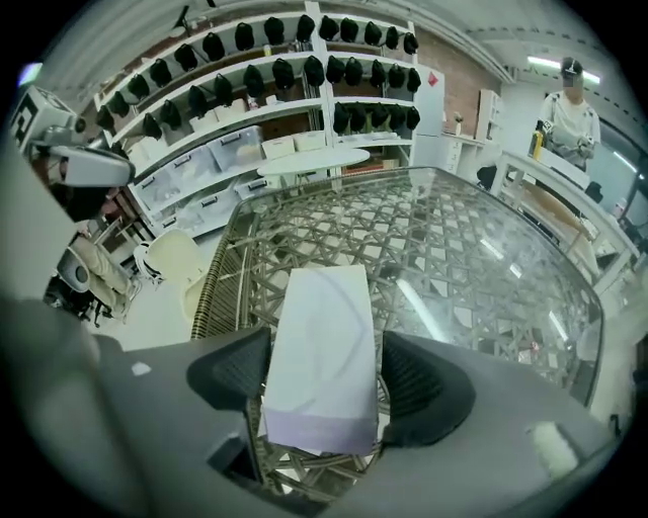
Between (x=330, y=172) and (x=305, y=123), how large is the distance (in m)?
0.803

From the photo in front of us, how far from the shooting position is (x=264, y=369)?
0.255 ft

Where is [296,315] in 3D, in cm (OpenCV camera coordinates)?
(-2.0, 3.6, 9.1)

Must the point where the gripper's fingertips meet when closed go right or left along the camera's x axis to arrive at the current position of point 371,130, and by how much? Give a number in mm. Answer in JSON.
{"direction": "right", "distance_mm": 451}

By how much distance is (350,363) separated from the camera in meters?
0.072

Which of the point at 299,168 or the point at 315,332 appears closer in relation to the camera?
the point at 315,332

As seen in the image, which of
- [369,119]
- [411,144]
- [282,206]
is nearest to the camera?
[282,206]

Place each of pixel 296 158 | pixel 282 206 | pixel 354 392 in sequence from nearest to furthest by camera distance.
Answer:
pixel 354 392, pixel 282 206, pixel 296 158

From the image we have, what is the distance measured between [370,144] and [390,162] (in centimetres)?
50.9

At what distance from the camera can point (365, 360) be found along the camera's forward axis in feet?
0.239

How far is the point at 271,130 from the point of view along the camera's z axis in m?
1.402

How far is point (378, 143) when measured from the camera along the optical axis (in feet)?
4.279

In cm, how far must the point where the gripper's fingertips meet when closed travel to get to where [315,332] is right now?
2.5

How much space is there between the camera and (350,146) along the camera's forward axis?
1.255m

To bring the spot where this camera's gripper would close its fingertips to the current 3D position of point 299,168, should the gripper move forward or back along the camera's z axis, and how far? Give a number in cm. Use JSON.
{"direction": "forward", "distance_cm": 35.9}

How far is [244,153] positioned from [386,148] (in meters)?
1.782

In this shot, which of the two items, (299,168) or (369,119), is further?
(369,119)

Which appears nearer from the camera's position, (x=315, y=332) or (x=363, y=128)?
(x=315, y=332)

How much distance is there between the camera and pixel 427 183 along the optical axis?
0.337 meters

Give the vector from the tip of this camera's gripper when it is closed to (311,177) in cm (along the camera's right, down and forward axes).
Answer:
(-14.3, -78.1, 118.1)

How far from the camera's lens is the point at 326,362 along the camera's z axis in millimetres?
72

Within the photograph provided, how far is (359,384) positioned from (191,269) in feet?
2.459

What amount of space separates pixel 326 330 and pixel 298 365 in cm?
2.5

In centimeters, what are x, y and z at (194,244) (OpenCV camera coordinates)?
(-54.9, -5.5, 51.3)

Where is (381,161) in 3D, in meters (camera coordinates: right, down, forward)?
(0.651, -1.178, 1.629)

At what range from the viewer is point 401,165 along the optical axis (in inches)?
65.88

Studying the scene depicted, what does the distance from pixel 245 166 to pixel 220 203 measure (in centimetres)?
43.3
